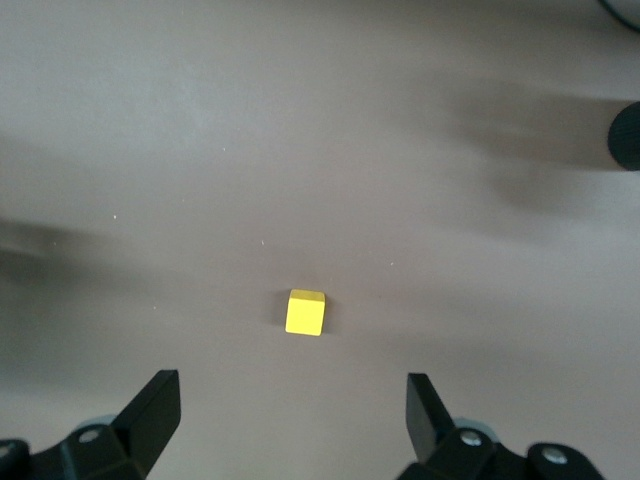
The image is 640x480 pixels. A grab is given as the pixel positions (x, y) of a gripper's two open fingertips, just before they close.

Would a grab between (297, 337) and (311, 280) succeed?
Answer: Yes

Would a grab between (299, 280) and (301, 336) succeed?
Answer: Yes

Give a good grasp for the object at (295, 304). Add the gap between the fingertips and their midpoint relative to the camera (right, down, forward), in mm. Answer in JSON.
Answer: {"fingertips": [[282, 307], [330, 312]], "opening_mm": 69, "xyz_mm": [-23, 98, 558]}

